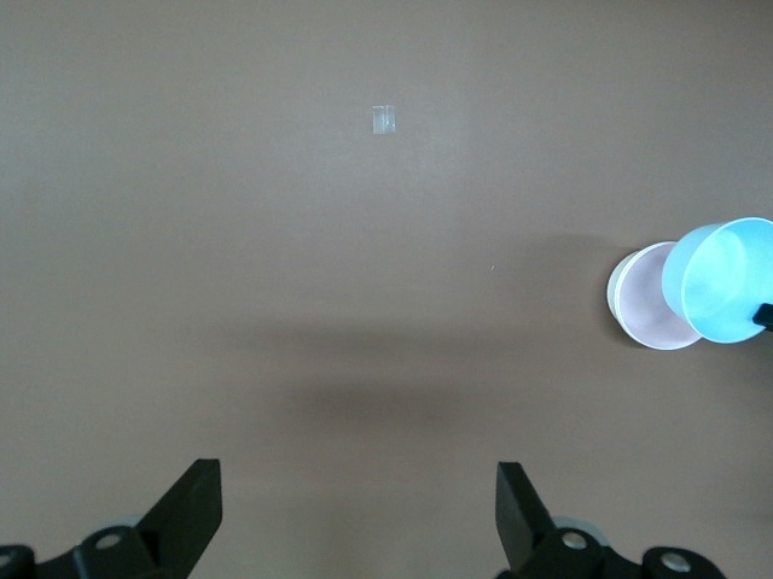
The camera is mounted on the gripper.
Along the approach axis only, how far from the fingertips to the blue bowl at [718, 270]?
=> 297 mm
For the blue bowl at [718, 270], what's the left/right correction for the gripper?
=> right 331 mm
To have my jaws aim straight at the blue bowl at [718, 270], which way in my camera view: up or down?
=> up
